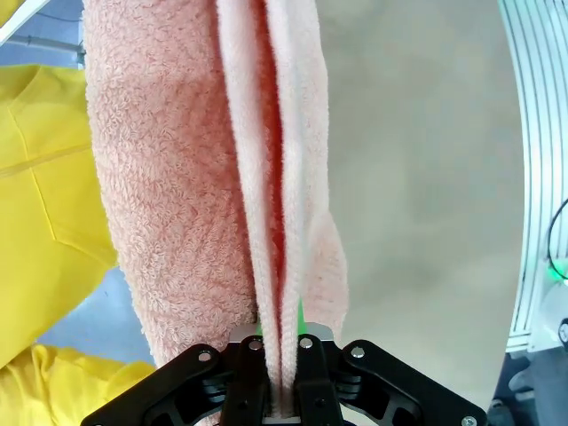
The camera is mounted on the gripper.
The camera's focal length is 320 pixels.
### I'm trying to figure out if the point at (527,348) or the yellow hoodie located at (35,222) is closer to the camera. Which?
the yellow hoodie located at (35,222)

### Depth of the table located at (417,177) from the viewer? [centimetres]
45 centimetres

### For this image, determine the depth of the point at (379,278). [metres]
0.50 metres

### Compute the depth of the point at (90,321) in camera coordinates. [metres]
1.98 metres

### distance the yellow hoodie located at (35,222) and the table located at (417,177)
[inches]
21 inches

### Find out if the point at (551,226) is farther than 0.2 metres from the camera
yes

